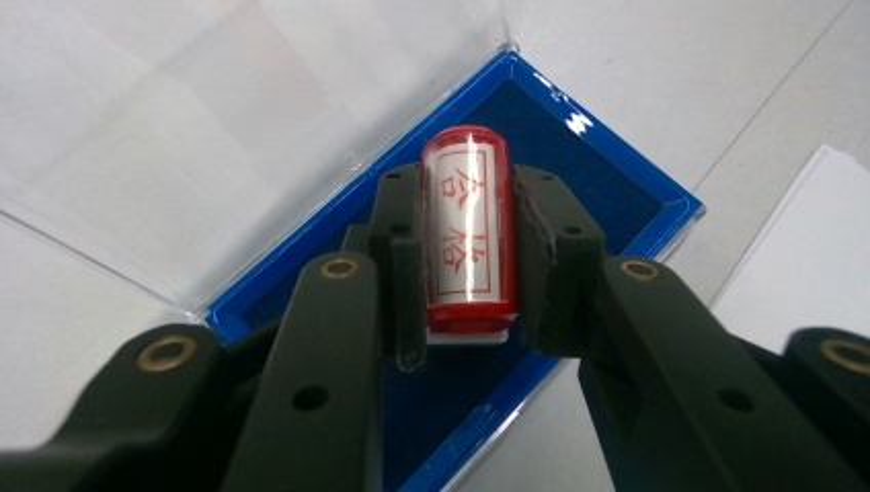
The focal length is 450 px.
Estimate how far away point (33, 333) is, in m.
0.145
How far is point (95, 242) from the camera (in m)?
0.154
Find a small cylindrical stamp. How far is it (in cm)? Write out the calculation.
Location: (466, 167)
Endpoints: (464, 128), (472, 333)
Size in the image = √((472 - 464)² + (333 - 128)²) = 205 px
Actual size ≈ 4.8 cm
Depth = focal length · actual size / size in the image = 450 · 4.8 / 205 = 10.5 cm
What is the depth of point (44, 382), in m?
0.141
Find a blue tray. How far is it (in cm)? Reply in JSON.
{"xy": [452, 402], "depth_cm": 12.4}
